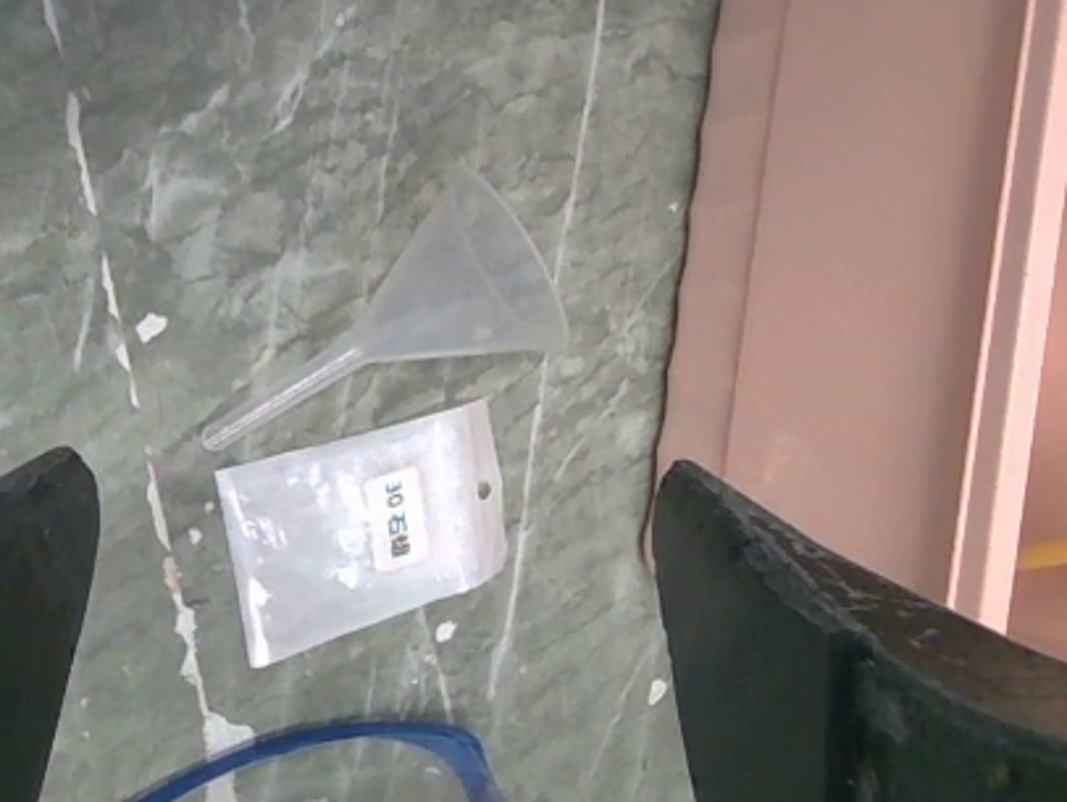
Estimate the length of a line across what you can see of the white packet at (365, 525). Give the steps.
Real size ~ 5.8 cm
Opposite edges: (343, 440), (390, 615)
Size in pixels = sqrt((390 - 343)**2 + (615 - 440)**2) = 181 px
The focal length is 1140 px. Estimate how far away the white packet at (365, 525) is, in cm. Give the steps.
Distance from the camera = focal length * real size / size in pixels = 1140 * 5.8 / 181 = 36.5 cm
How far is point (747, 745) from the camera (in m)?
0.104
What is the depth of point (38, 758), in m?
0.128
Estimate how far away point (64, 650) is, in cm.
13.7
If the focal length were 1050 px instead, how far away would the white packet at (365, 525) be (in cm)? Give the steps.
Distance from the camera = focal length * real size / size in pixels = 1050 * 5.8 / 181 = 33.6 cm
